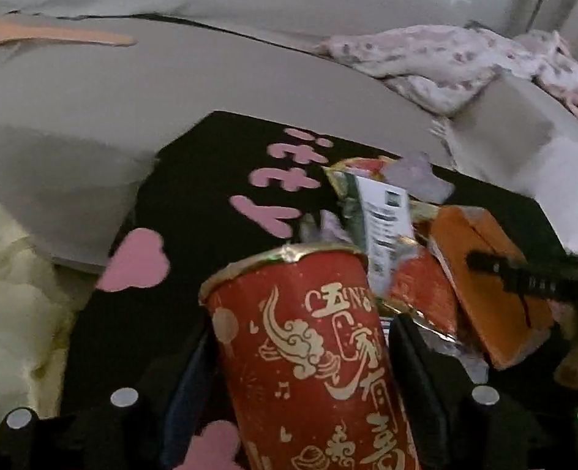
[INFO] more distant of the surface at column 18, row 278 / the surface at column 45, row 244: the surface at column 45, row 244
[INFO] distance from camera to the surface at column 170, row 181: 37.6 centimetres
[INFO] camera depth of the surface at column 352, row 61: 90.4 centimetres
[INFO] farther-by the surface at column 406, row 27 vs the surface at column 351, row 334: 81.3 centimetres
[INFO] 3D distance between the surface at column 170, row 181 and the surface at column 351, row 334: 32.2 centimetres
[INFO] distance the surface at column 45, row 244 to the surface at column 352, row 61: 84.6 centimetres
